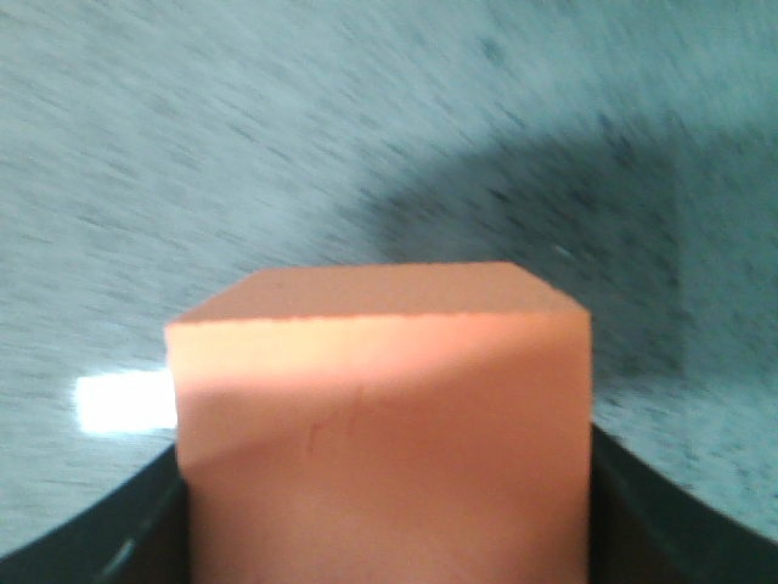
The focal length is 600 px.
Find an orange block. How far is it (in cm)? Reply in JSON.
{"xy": [384, 426], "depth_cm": 8.5}
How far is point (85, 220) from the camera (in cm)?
18.7
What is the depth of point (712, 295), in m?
0.175
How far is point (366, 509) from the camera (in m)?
0.086
